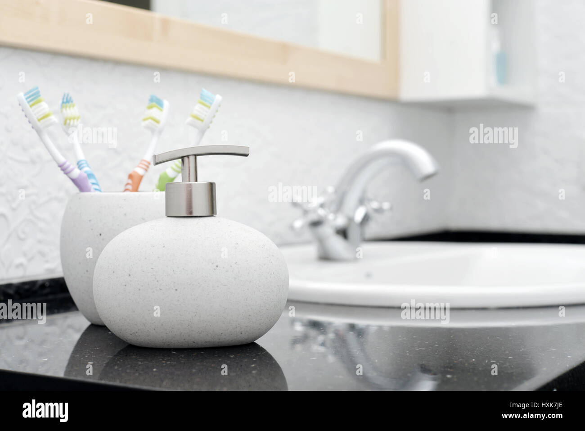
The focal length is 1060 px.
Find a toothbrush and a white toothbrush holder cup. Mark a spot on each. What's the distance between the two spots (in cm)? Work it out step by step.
Toothbrush: at (46, 122), depth ≈ 87.3 cm
White toothbrush holder cup: at (97, 233), depth ≈ 89.0 cm
Gap across the image ≈ 10.1 cm
Depth gap = 89.0 - 87.3 = 1.7 cm
Straight-line distance = sqrt(gap across the image^2 + depth gap^2) = sqrt(10.1^2 + 1.7^2) = 10.2 cm
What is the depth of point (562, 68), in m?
1.842
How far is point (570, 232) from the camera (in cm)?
185.1
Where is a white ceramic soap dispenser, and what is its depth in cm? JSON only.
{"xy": [190, 270], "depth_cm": 78.6}
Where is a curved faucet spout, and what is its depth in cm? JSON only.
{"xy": [350, 201], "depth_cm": 136.8}
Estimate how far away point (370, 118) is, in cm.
168.3
